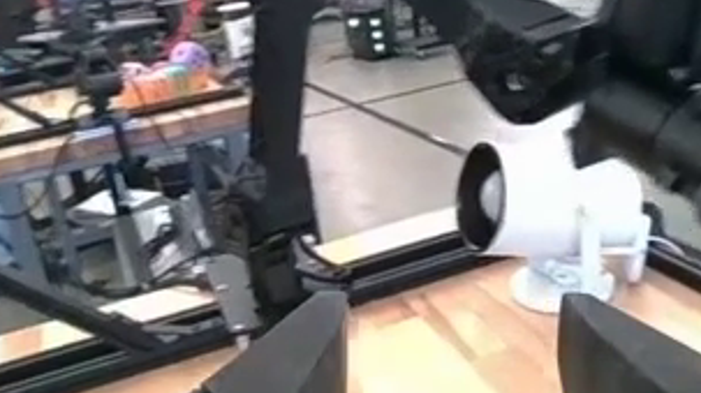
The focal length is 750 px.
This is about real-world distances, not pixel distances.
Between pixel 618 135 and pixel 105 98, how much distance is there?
179.4cm

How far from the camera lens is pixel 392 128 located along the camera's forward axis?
4.440 m

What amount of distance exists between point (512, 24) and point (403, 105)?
4463 millimetres

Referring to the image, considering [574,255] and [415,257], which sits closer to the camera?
[574,255]

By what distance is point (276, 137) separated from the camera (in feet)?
2.336

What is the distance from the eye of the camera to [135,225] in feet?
10.252

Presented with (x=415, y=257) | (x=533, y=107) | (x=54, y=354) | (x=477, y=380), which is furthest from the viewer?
(x=415, y=257)

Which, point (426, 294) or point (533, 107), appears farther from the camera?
point (426, 294)

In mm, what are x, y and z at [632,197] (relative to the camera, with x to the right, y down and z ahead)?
(266, 1, 692)

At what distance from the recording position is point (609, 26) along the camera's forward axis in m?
0.423

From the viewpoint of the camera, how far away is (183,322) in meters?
0.808

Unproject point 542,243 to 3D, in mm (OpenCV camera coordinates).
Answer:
(176, 43, 678)

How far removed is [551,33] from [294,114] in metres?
0.316

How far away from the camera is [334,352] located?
8.8 centimetres

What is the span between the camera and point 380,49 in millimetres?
6089

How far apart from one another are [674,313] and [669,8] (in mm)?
374

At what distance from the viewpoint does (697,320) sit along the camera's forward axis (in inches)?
26.05

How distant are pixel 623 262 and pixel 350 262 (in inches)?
11.86

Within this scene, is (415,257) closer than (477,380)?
No

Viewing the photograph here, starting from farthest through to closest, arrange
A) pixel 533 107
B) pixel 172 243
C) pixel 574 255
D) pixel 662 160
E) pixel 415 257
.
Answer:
1. pixel 172 243
2. pixel 415 257
3. pixel 574 255
4. pixel 533 107
5. pixel 662 160

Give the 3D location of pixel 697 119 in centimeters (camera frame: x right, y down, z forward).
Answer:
(18.5, -4.1, 39.0)

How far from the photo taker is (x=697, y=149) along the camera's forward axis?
38.7 centimetres
